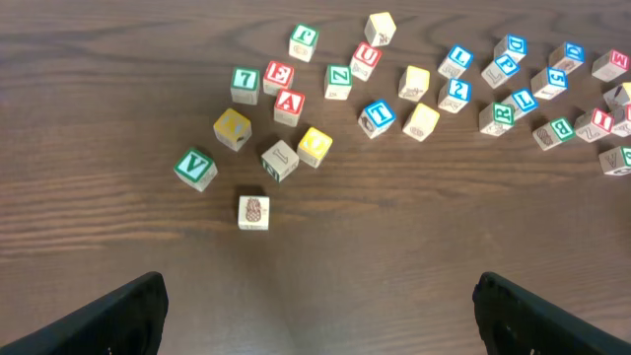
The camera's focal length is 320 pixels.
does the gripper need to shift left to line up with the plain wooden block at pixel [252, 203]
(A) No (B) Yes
B

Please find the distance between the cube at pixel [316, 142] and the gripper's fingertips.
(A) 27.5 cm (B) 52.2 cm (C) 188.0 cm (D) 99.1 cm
A

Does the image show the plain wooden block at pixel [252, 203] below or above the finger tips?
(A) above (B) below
A

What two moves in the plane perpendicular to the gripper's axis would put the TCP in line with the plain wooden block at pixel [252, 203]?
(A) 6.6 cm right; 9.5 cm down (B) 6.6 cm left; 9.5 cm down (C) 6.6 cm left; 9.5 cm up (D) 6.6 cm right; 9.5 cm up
B

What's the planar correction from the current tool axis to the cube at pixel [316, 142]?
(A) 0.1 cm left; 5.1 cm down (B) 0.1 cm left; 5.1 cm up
A

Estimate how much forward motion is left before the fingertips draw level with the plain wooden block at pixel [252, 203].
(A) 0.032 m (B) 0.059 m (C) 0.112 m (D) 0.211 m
D

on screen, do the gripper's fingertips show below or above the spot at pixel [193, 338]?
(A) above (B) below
A

